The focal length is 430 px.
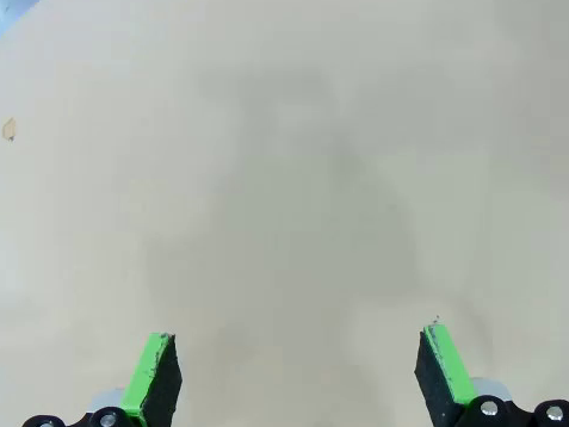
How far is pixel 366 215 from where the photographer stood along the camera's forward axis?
0.800 feet

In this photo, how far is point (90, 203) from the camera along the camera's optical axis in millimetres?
270

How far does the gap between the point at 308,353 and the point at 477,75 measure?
199 mm

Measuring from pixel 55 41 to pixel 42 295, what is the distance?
198 millimetres

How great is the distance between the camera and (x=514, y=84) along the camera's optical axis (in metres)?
0.241

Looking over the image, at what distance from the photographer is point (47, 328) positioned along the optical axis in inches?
10.36

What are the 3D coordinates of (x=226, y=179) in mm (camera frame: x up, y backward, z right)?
(20, -258, -35)

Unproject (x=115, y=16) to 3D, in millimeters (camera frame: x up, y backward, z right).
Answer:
(150, -290, -130)

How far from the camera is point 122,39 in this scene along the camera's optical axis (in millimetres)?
285

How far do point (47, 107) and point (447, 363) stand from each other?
0.311 m

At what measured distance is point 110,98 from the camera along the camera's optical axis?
279 mm

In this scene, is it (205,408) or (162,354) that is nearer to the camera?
(162,354)

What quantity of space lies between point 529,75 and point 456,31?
0.056 metres

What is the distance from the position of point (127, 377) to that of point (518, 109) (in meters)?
0.300

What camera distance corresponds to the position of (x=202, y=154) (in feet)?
0.862

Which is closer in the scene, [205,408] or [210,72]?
[205,408]

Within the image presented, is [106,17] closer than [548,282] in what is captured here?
No

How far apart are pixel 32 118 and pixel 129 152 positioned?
99 mm

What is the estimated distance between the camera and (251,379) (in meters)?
0.240

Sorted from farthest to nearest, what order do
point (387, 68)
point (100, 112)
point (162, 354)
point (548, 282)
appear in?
point (100, 112)
point (387, 68)
point (548, 282)
point (162, 354)

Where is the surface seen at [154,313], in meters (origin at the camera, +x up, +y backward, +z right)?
(-0.061, -0.254, -0.080)

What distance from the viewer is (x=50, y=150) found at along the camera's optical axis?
0.281 m

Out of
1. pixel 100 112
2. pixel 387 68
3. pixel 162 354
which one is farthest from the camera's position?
pixel 100 112
